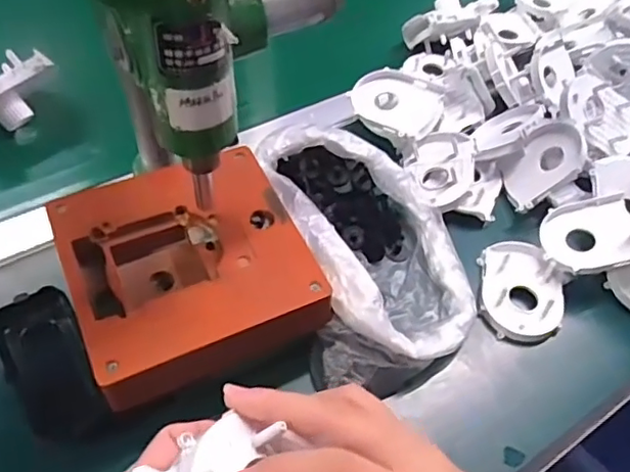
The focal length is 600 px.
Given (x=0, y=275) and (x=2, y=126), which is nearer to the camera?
(x=0, y=275)

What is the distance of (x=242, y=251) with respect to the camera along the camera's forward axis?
40.7 centimetres

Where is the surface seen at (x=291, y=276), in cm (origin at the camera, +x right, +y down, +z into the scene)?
(-1.5, 2.7, 39.8)

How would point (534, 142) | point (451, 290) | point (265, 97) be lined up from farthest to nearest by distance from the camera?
point (265, 97), point (534, 142), point (451, 290)

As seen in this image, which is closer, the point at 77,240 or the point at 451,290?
the point at 77,240

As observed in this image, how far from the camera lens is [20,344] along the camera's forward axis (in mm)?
419

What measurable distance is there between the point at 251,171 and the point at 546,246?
245 mm

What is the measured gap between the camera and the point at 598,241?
477mm

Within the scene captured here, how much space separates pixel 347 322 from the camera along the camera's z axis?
0.41 meters

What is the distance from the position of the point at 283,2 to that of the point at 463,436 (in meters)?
0.31

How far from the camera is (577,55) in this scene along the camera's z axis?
61.3 cm

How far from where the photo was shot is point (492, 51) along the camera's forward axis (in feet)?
1.86

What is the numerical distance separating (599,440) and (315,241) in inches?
29.97

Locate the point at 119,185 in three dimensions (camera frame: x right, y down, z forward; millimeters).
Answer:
(-138, -36, 430)

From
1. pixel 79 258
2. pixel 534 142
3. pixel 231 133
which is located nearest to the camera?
pixel 231 133

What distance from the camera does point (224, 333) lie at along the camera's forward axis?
377 millimetres

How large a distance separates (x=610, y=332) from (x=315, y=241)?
0.808 feet

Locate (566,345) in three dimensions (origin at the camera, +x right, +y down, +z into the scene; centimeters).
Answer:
(19.5, 8.6, 45.2)

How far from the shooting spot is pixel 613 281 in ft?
1.56

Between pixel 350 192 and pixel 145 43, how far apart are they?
27.6 cm

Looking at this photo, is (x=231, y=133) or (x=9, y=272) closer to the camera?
(x=231, y=133)

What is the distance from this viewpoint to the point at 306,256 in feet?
1.34

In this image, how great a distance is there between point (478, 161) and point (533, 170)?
4.9cm
